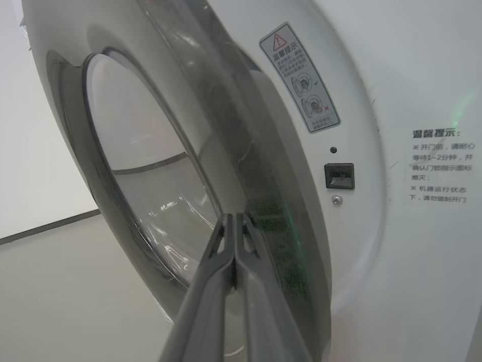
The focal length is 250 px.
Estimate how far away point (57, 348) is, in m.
0.673
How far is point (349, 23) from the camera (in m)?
0.130
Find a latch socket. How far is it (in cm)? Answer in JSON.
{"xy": [339, 176], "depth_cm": 18.5}
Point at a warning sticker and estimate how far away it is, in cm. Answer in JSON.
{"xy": [302, 75], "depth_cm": 16.8}
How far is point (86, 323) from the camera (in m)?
0.731
